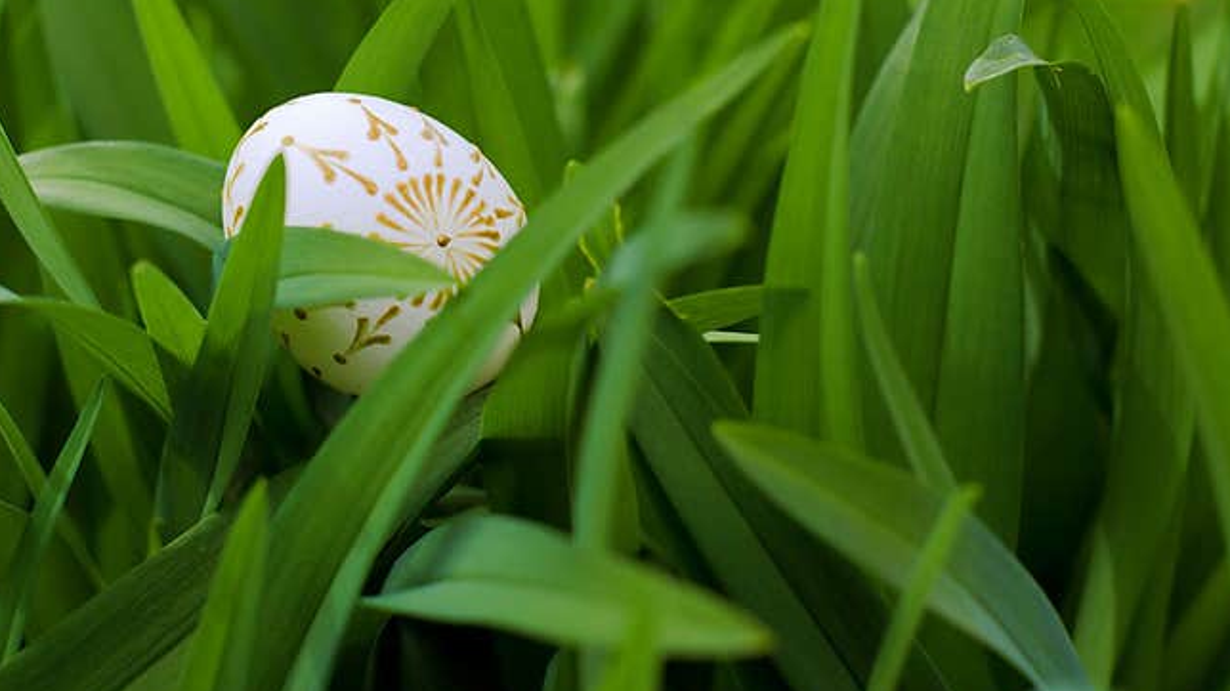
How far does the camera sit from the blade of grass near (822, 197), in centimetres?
35.6 cm.

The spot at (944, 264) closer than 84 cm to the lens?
Yes.

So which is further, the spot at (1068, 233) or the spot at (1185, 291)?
The spot at (1068, 233).

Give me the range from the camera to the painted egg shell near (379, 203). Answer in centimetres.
38.0 cm.

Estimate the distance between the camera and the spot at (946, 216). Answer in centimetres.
37.6 cm.

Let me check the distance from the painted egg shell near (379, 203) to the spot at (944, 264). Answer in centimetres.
9.0 cm.

